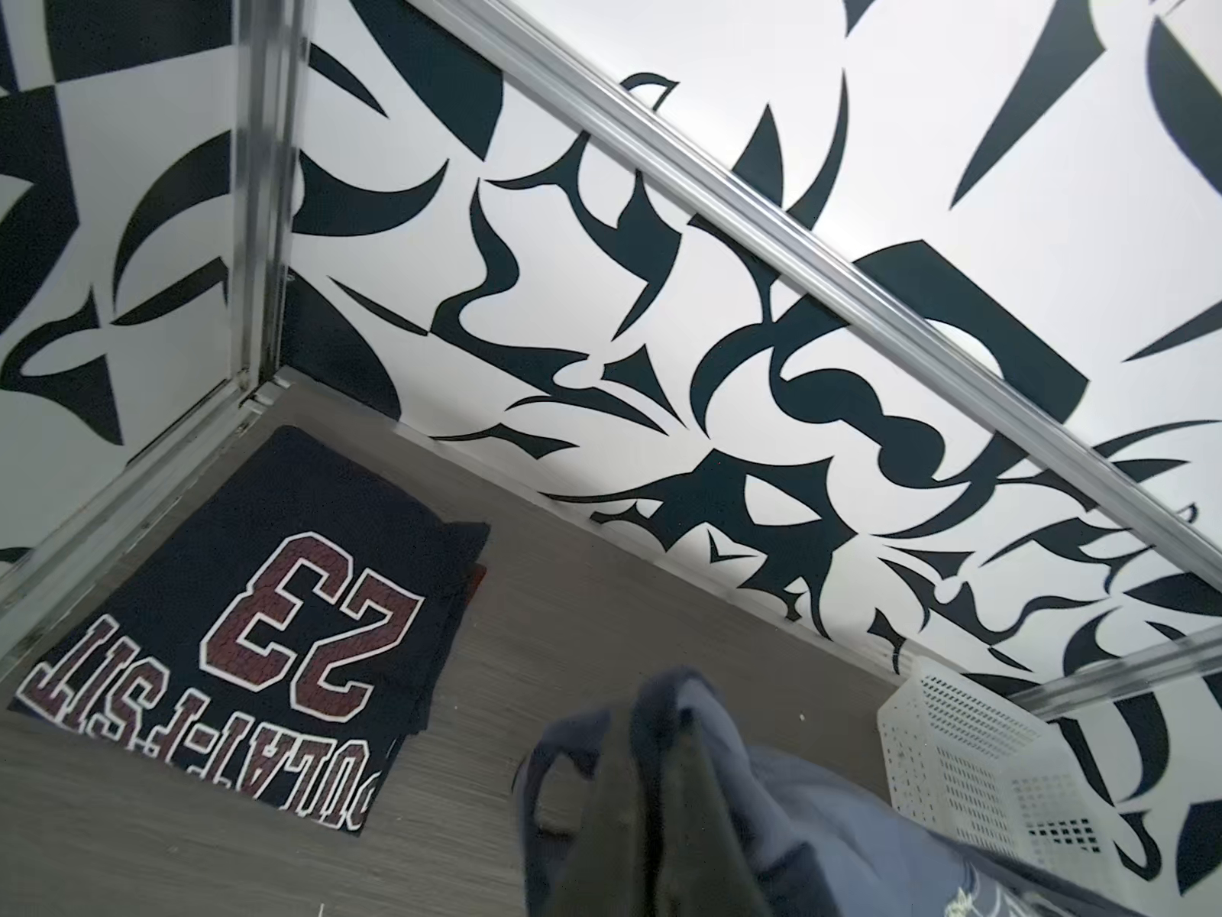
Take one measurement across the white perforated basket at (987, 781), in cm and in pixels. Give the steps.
Real size ≈ 33.7 cm
Edges: (878, 718), (1108, 833)
Size in pixels = √((1108 − 878)² + (833 − 718)²) = 257 px
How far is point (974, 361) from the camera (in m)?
0.485
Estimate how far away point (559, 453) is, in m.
0.623
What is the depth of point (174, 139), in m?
0.349
